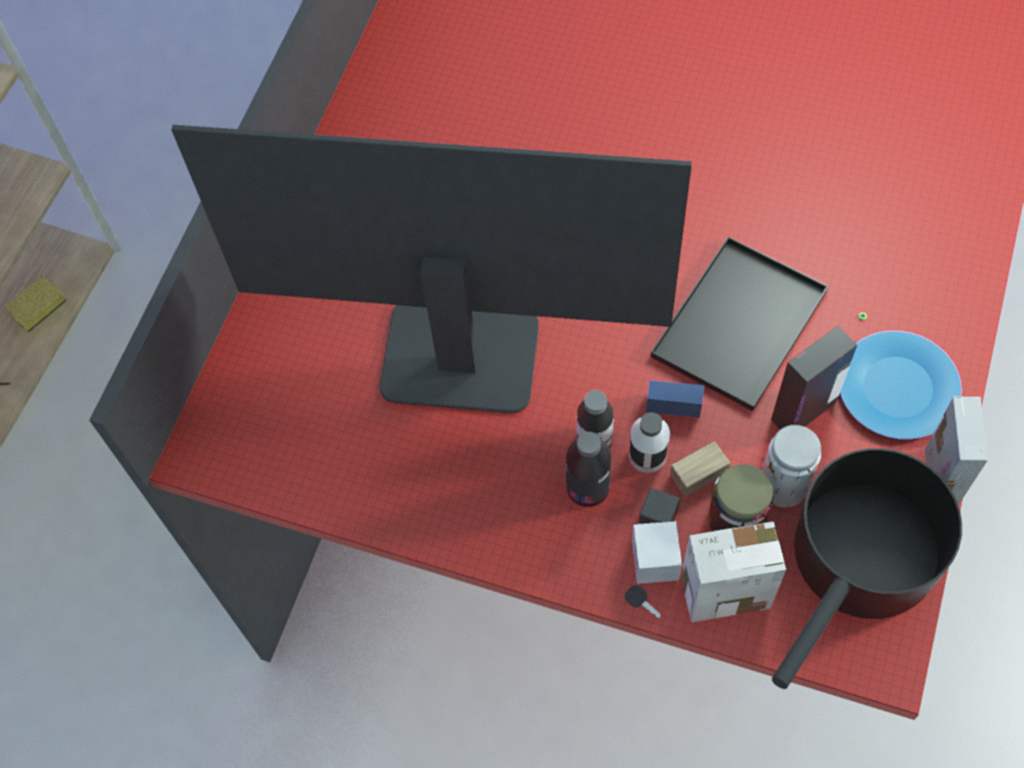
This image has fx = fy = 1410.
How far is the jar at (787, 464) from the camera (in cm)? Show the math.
Real span ≈ 6.3 cm
Endpoints: (766, 458), (813, 473)
Span in the image = √((813 − 766)² + (473 − 458)²) = 49 px
Distance = focal length × real span / span in the image = 1410 × 6.3 / 49 = 181.3 cm
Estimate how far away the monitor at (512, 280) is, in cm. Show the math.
Real span ≈ 59.7 cm
Endpoints: (226, 260), (675, 292)
Span in the image = √((675 − 226)² + (292 − 260)²) = 450 px
Distance = focal length × real span / span in the image = 1410 × 59.7 / 450 = 187.1 cm
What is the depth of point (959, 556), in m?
2.849
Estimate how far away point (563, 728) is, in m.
2.724
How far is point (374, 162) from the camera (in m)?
1.640
